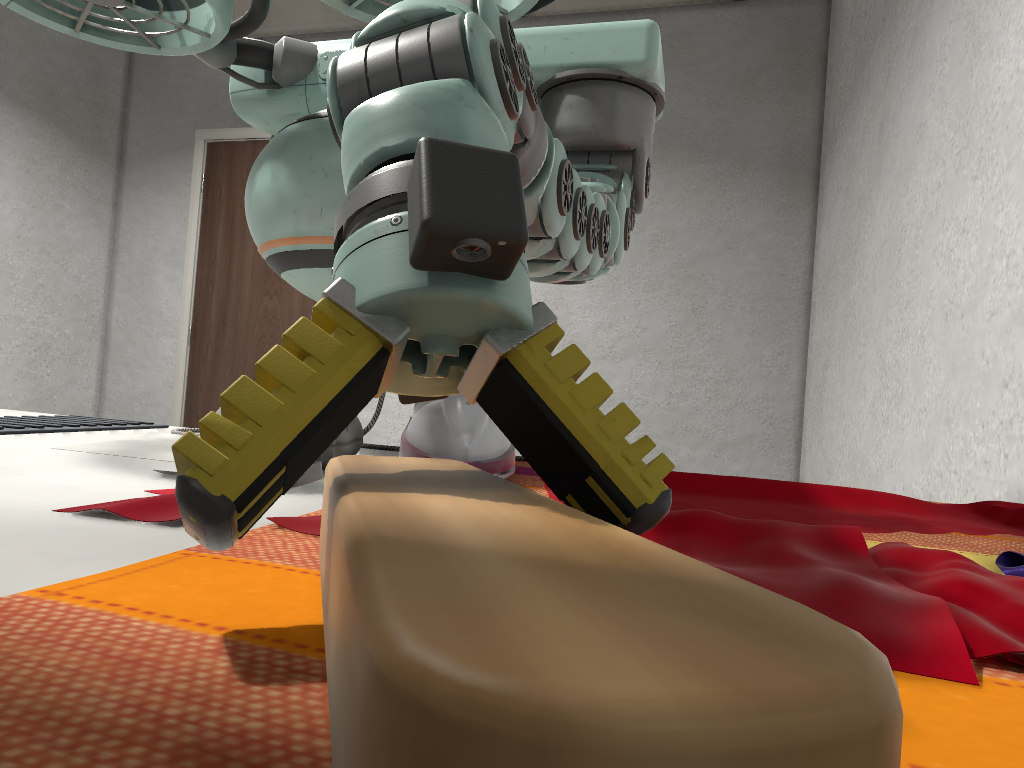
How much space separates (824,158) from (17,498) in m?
2.82

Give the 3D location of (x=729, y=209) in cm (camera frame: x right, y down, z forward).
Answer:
(87.7, -70.4, 276.7)

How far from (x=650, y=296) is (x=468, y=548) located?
279.7 centimetres

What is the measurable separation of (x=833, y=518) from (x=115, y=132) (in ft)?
13.29

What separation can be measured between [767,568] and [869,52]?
2116 millimetres

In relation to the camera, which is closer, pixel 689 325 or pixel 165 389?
pixel 689 325

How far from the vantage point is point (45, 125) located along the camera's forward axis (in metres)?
3.17

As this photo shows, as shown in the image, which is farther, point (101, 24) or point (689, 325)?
point (689, 325)

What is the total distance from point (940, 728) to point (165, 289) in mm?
3835

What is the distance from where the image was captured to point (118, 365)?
11.584ft

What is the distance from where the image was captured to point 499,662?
74 millimetres

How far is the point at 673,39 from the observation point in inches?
112.31

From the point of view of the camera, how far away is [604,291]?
2887 mm

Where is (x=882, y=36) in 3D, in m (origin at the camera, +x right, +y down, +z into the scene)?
(0.963, -0.904, 1.785)

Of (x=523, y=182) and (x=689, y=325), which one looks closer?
(x=523, y=182)

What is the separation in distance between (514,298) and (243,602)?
129mm

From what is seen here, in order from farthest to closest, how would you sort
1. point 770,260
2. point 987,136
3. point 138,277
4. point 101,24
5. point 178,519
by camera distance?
1. point 138,277
2. point 770,260
3. point 987,136
4. point 101,24
5. point 178,519

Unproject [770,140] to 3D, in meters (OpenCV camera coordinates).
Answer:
(1.031, -0.971, 2.736)

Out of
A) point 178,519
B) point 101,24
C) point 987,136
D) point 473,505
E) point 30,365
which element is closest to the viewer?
point 473,505

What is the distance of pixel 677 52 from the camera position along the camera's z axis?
284.6cm

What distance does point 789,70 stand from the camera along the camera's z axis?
2.73 m

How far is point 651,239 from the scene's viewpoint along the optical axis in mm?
2844

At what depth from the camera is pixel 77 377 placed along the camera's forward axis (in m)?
3.42
